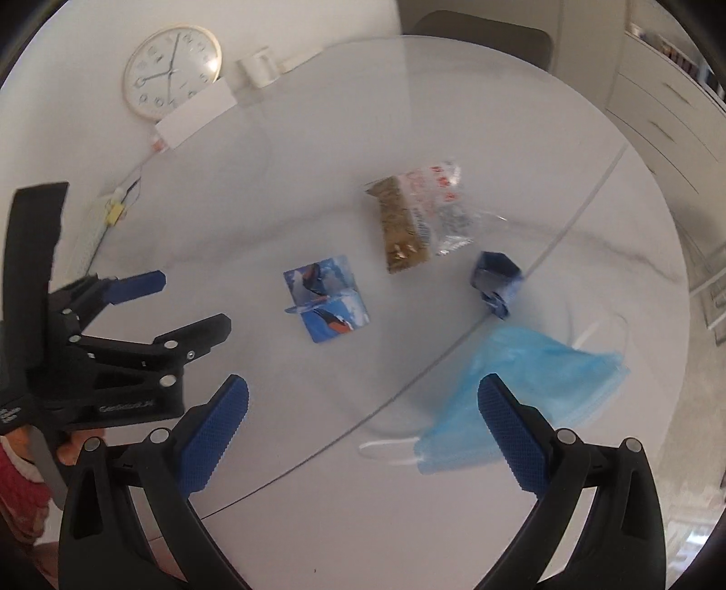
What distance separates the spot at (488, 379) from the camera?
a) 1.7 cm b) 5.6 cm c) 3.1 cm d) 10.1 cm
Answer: d)
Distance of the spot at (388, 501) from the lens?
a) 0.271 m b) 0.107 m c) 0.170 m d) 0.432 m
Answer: c)
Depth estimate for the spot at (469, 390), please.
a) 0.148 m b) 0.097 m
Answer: a)
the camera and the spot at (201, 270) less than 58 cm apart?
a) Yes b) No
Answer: a)
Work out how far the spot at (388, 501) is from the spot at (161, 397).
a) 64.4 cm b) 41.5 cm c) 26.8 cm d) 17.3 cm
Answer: d)
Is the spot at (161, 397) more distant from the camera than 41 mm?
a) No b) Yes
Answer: b)
